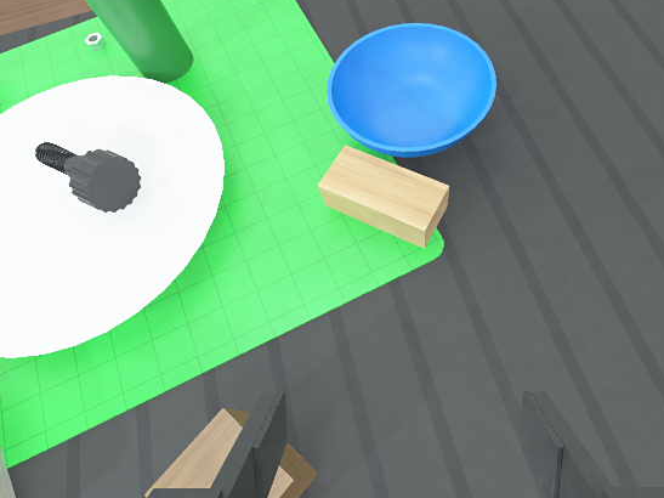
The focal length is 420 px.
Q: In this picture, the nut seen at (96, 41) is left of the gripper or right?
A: left
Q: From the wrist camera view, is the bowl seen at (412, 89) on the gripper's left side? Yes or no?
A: No.
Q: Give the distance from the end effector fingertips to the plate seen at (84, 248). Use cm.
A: 25.8
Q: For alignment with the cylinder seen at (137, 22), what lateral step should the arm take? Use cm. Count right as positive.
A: -17.9
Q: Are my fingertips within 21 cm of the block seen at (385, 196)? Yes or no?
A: Yes.
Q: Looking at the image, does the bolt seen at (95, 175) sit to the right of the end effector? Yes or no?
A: No.
